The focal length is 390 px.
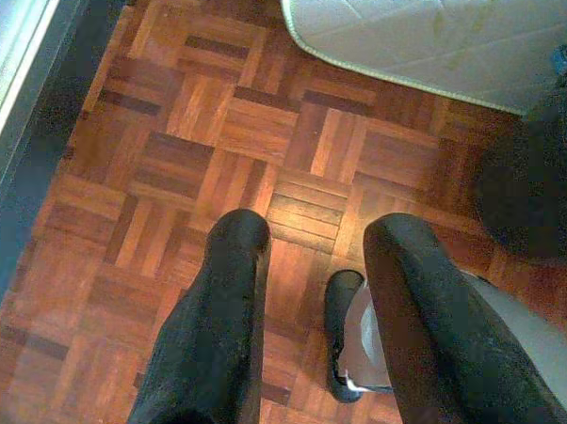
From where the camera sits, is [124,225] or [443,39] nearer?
[443,39]

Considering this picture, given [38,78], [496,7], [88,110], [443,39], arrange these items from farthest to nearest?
1. [88,110]
2. [38,78]
3. [443,39]
4. [496,7]

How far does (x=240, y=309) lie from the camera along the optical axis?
64 millimetres

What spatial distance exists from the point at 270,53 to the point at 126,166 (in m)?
0.334

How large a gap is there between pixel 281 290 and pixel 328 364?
0.138 metres

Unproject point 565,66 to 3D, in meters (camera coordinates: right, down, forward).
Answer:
(0.318, -0.165, 0.422)

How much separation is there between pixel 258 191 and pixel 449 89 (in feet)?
1.214

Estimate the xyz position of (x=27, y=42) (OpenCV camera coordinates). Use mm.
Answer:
(-408, -271, 611)

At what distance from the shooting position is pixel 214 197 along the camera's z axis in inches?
26.28

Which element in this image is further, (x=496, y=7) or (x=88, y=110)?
(x=88, y=110)

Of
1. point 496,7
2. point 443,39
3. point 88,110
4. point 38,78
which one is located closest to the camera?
point 496,7

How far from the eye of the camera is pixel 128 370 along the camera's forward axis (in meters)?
0.630

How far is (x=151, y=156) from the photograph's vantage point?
2.259 ft

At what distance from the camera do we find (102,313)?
649 mm

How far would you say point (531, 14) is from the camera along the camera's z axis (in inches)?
17.15

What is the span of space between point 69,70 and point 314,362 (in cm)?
64.7

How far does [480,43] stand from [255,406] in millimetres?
580

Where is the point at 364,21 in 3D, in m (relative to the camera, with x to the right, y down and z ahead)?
(0.116, -0.272, 0.538)

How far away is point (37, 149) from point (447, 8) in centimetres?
66.2

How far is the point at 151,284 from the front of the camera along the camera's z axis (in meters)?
0.651

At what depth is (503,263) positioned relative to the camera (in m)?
0.612

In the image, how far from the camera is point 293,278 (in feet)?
2.079
